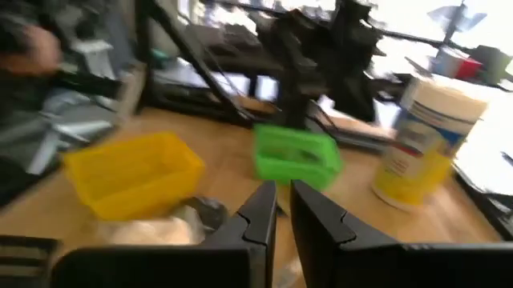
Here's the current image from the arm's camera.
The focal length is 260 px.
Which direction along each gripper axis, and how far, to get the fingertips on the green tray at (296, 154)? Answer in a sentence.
It's 6.0 cm to the right, 14.9 cm down and 38.5 cm forward in the gripper's frame.
